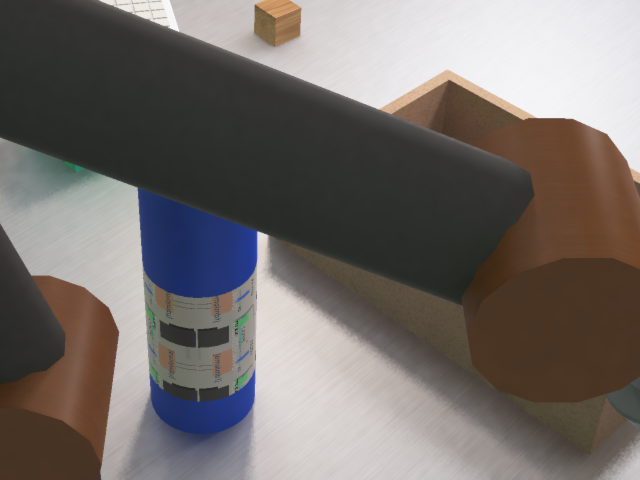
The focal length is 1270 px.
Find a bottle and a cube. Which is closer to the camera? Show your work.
Bottle: pixel (198, 314), depth ≈ 95.7 cm
Cube: pixel (277, 21), depth ≈ 147.2 cm
Comparison: 95.7 < 147.2
Closer to the camera: bottle
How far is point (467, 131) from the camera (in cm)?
133.9
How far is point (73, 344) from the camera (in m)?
0.787
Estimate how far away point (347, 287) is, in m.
1.187
